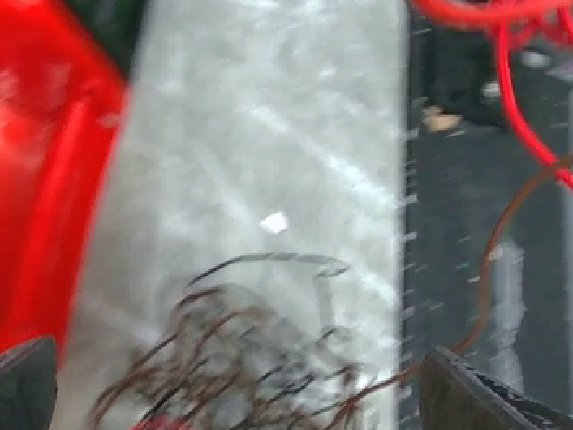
Point <296, 227> sits 31.7 centimeters from the camera.
Point <343, 189> sits 33.4 centimeters from the camera.
Point <34, 236> sits 22.1 centimeters from the camera.
Point <70, 257> sits 23.1 centimeters from the camera.
